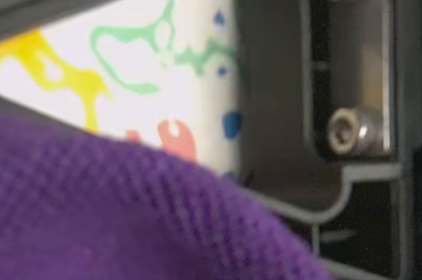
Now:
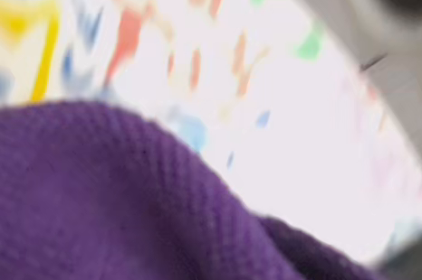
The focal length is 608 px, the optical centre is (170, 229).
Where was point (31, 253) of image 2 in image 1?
moved
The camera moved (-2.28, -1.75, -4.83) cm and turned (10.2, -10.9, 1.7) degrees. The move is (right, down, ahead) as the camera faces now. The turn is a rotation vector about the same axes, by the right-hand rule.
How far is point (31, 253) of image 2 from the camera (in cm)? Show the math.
In image 1: it moved, so can't triangulate
Estimated depth ≈ 5.9 cm
